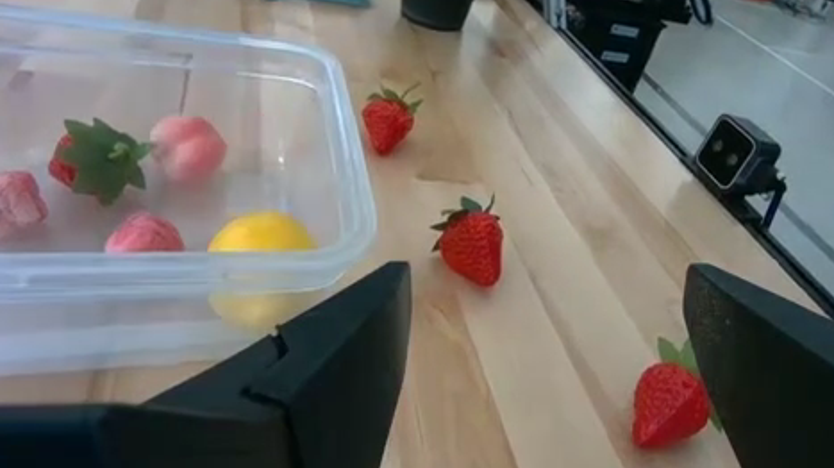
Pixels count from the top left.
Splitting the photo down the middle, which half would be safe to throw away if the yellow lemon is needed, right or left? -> right
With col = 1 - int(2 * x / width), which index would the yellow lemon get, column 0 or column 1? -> column 1
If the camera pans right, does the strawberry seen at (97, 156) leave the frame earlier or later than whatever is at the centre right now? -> earlier
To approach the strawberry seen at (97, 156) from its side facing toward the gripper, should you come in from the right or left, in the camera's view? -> right
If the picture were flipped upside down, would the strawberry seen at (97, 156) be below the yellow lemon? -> yes
